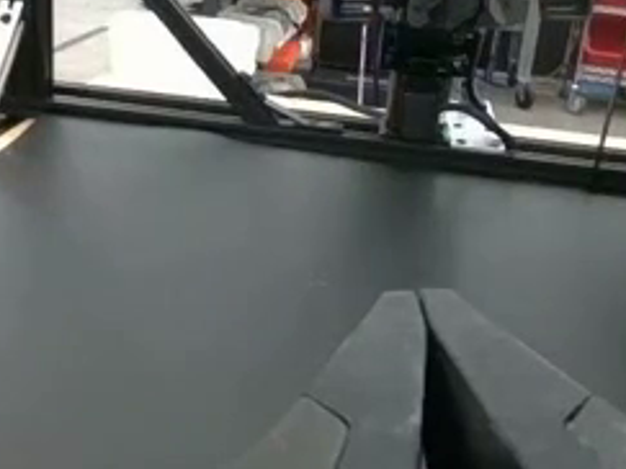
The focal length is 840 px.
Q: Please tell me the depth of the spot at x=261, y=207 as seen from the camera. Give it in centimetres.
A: 62.2 cm
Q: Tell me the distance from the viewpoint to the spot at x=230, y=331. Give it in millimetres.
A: 461 mm
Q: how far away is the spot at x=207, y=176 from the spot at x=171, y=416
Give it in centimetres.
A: 30.6 cm
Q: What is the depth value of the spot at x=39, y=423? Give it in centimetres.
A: 37.5 cm
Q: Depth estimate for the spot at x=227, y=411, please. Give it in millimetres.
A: 397 mm
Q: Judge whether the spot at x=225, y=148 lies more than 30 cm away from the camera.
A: yep
